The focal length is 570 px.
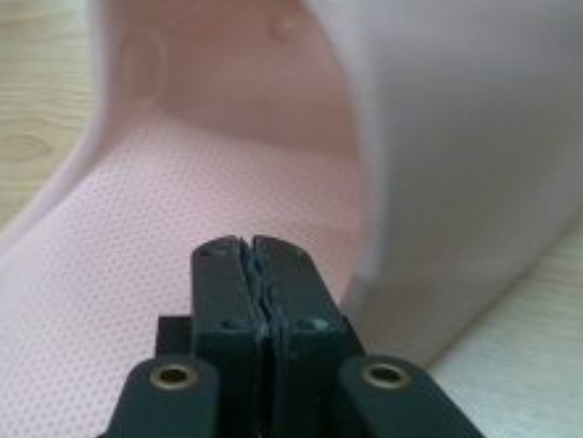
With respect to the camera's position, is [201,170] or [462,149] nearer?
[462,149]

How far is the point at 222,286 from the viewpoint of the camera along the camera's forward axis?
0.089m

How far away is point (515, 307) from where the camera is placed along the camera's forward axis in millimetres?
139

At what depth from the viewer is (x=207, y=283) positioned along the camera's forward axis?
89 millimetres

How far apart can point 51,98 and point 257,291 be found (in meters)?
0.142

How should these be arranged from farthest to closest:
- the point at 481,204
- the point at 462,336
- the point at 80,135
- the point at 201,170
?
the point at 80,135 > the point at 201,170 > the point at 462,336 > the point at 481,204

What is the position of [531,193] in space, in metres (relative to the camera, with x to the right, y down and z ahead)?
(0.049, -0.005, 0.129)

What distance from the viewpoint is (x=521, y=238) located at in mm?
133

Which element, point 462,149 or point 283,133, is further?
point 283,133

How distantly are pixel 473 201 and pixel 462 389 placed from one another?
4.7cm

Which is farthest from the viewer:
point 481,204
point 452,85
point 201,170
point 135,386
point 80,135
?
point 80,135

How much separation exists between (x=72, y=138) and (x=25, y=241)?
43mm

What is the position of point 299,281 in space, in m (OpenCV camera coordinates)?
(0.001, 0.010, 0.091)

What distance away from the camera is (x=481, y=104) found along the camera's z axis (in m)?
0.110

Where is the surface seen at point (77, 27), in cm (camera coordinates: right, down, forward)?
(-8.2, -7.3, 21.3)

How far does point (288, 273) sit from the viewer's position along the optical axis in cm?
9.3

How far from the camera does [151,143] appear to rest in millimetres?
166

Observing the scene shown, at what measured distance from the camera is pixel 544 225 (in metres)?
0.138

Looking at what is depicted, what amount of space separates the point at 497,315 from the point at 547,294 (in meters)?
0.012

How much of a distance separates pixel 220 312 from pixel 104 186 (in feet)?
0.316

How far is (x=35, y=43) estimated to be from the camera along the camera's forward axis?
0.699 feet
